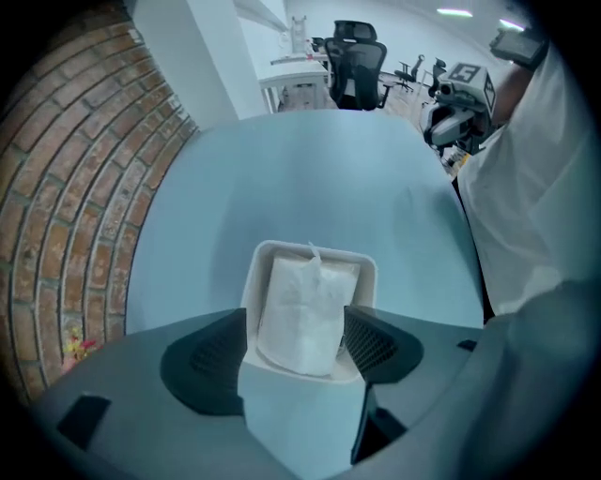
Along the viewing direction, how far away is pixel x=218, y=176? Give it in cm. Around 28.3 centimeters.
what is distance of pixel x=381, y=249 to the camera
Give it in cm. Around 19.9 centimeters.
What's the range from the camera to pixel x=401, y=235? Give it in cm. Around 20.3 centimeters.
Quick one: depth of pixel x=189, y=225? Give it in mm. Around 247 millimeters.
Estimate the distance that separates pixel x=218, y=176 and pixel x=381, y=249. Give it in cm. Around 36.1 centimeters.
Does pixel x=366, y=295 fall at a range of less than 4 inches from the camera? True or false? False.
